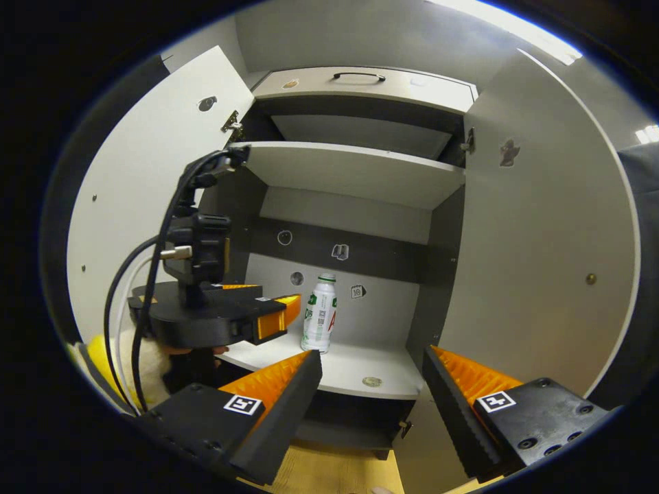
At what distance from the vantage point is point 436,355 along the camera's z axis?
113 millimetres

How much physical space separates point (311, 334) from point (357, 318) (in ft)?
0.568

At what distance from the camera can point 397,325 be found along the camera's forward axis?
0.544 meters

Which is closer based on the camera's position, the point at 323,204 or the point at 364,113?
the point at 364,113

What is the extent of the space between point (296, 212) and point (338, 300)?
30.3cm

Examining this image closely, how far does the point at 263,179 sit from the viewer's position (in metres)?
0.584

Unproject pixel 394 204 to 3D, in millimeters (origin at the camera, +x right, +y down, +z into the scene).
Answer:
(178, -135, 579)

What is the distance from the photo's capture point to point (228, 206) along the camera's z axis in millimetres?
481

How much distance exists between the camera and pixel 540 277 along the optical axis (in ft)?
0.370

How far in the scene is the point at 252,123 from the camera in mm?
440

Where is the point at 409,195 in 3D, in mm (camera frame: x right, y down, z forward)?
(193, -145, 497)

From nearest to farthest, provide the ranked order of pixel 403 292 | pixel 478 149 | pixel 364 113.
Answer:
pixel 478 149
pixel 364 113
pixel 403 292

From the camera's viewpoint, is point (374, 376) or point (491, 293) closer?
point (491, 293)

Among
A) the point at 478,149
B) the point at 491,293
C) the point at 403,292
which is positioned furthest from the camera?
the point at 403,292

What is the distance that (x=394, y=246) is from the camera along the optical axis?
0.566 meters

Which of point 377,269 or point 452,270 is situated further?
point 377,269

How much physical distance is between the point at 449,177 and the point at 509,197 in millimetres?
196

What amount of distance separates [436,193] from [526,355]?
42.4cm

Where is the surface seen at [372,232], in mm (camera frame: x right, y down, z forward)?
(115, -44, 580)

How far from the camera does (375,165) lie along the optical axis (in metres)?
0.387

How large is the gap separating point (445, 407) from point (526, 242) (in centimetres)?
17.5

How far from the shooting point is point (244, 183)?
0.518m

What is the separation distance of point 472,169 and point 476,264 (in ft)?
0.596
